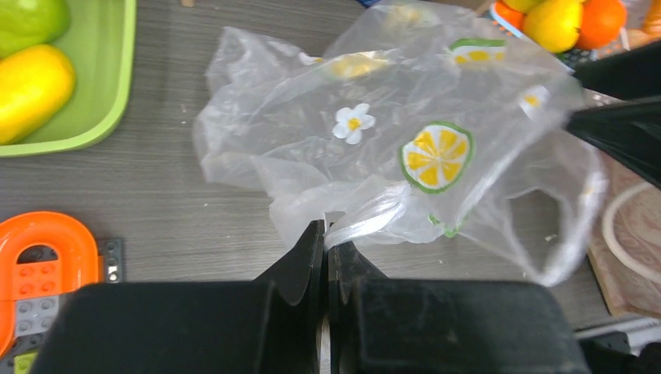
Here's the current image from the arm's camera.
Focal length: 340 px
Input: dist the spot at pixel x=272, y=241 to the spot at pixel x=146, y=65? Answer in centimetres. Return JSON.
Output: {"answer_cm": 25.9}
Input: Please compute the straight-line distance between the spot at pixel x=38, y=284 and the spot at pixel x=577, y=58. Answer in centimetres. Return JSON.
Output: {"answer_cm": 78.8}
Input: Find the distance between the spot at pixel x=541, y=248 and the spot at pixel x=210, y=272. Answer in centimetres. Return JSON.
Output: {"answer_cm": 51.8}
Input: Which is closest to the camera between the spot at pixel x=272, y=241 and the spot at pixel x=577, y=58? Return JSON.
Output: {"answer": "spot at pixel x=272, y=241"}
